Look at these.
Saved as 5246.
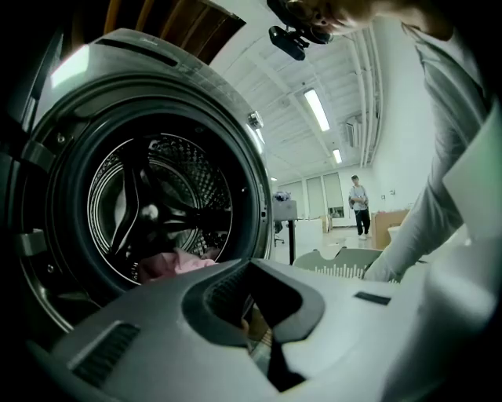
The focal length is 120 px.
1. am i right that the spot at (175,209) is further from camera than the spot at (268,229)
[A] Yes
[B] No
A
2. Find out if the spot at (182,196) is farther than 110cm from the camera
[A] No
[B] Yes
A
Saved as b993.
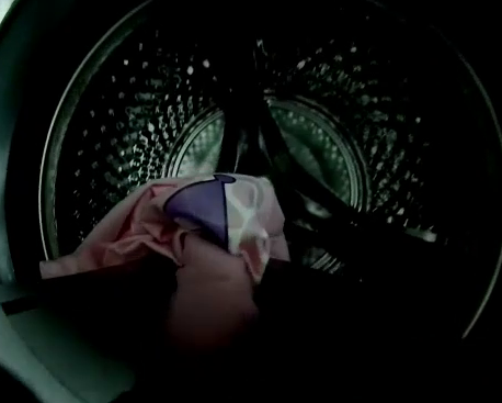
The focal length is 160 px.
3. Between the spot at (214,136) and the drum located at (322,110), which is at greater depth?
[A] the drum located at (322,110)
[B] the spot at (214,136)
B
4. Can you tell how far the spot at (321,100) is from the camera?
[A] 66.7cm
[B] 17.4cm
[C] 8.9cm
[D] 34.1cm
D
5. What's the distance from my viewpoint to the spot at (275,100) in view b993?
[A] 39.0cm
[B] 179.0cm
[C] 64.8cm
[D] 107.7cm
A
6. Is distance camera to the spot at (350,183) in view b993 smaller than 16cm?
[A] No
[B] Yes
A
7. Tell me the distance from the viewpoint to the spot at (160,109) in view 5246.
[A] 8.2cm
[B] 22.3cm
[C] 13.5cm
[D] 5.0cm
C
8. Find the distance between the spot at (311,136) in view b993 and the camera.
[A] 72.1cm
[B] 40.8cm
B
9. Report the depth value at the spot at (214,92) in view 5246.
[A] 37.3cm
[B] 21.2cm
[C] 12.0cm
B
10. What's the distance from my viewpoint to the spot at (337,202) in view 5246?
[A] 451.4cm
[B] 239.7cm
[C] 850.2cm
A
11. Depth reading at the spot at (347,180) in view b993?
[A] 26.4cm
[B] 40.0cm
B
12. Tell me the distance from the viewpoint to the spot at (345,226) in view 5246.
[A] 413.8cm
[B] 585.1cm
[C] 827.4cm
A
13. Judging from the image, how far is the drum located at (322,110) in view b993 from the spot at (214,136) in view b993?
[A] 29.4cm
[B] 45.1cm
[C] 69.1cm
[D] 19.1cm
A
